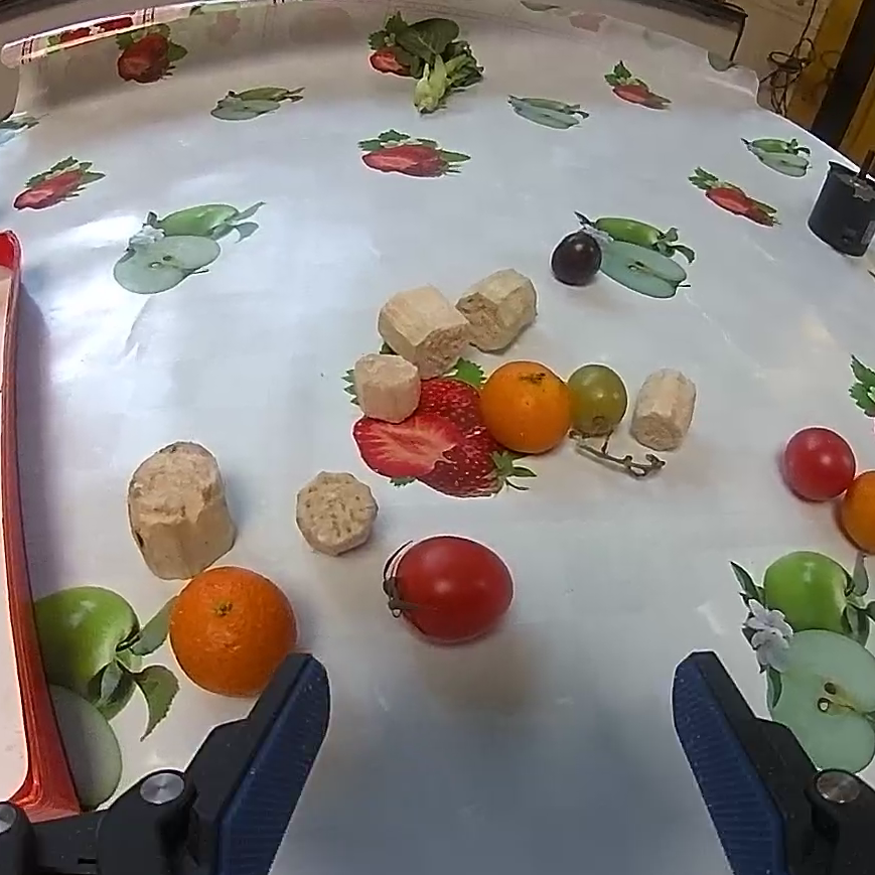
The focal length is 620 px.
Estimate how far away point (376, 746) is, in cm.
16.3
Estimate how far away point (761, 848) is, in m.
0.068
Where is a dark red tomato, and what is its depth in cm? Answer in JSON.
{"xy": [449, 588], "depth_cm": 16.8}
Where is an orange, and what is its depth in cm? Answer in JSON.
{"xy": [231, 624], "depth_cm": 14.7}
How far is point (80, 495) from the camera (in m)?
0.190
